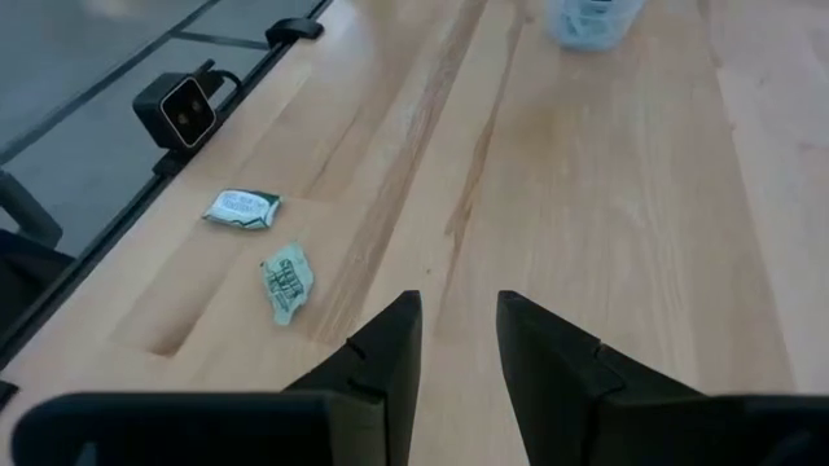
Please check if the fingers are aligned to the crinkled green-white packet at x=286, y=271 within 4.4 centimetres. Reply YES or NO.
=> NO
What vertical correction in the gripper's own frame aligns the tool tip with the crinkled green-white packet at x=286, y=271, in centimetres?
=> Move the gripper 5.7 centimetres down.
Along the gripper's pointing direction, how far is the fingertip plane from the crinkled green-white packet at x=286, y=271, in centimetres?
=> The crinkled green-white packet at x=286, y=271 is 14.1 centimetres ahead.
